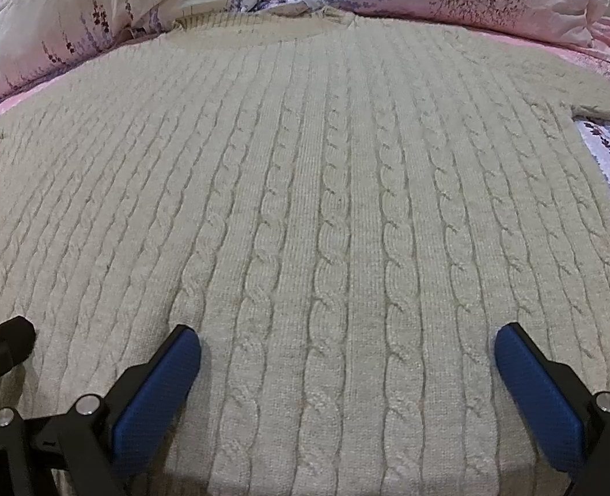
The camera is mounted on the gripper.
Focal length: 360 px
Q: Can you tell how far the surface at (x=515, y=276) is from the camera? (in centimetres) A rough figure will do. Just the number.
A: 11
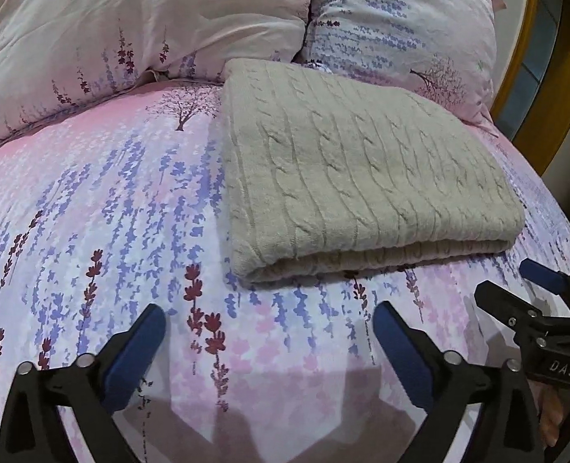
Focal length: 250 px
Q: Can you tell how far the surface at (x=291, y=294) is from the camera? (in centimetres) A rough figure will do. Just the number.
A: 12
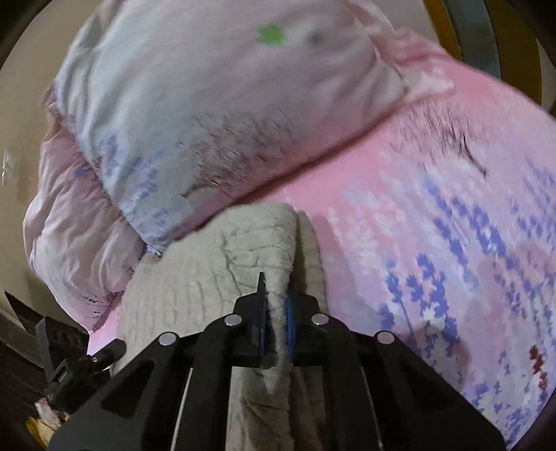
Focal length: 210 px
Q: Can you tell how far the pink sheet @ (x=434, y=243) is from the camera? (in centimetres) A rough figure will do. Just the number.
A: 11
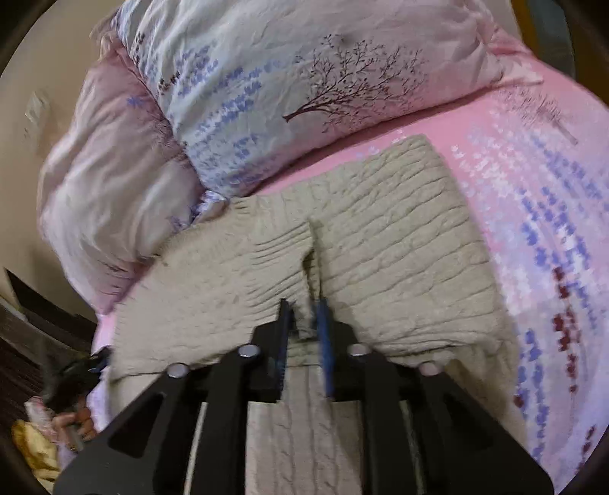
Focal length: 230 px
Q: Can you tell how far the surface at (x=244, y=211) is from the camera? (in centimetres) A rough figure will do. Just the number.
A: 24
